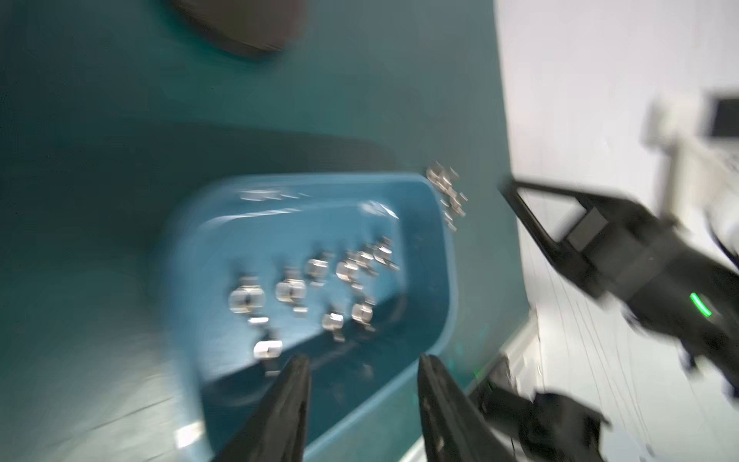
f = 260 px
[INFO] d(pixel (258, 270), pixel (186, 251)) (centimetres): 5.0
[INFO] distance between pixel (128, 199) and pixel (116, 245) (centimetres): 2.7
[INFO] pixel (258, 270) distance from lens (centimetres): 20.4
[INFO] camera depth of pixel (520, 437) (centimetres): 37.2
[INFO] pixel (186, 251) camera distance (centimetres): 17.4
[INFO] line length pixel (520, 437) to pixel (128, 24) (centimetres): 58.9
